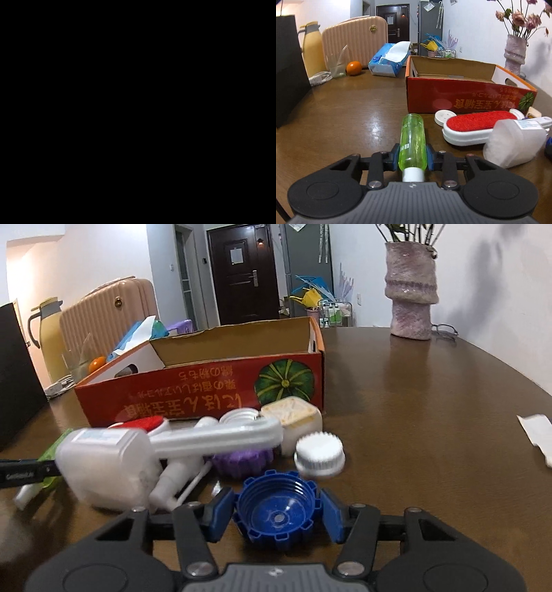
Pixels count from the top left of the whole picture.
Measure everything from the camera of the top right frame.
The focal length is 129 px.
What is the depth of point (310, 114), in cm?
24.4
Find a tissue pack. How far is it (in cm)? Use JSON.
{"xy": [389, 59], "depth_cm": 36.4}
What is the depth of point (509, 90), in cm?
21.0
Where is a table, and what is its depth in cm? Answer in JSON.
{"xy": [345, 110], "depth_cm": 25.5}
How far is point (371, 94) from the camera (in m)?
0.311
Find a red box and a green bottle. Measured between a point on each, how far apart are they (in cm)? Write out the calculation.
Red box: at (465, 101), depth ≈ 22.9 cm
Green bottle: at (413, 137), depth ≈ 14.2 cm
Difference across the image ≈ 11.1 cm
Depth difference = 22.9 - 14.2 = 8.7 cm
Total distance = sqrt(difference across the image^2 + depth difference^2) = sqrt(11.1^2 + 8.7^2) = 14.1 cm
